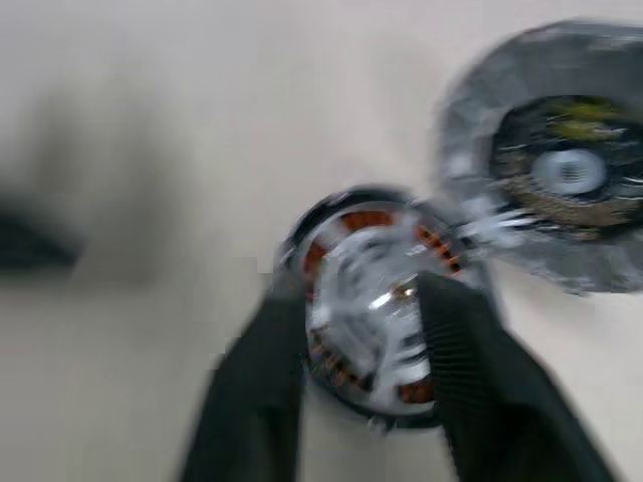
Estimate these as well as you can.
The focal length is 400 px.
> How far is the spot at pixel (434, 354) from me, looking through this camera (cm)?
~8.4 cm
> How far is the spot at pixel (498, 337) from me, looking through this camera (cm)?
~6.9 cm
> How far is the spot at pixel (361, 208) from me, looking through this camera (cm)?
~15.8 cm
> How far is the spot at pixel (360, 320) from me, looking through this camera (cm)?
~14.1 cm
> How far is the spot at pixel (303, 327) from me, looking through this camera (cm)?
~7.5 cm
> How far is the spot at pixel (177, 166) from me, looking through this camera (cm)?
~17.7 cm
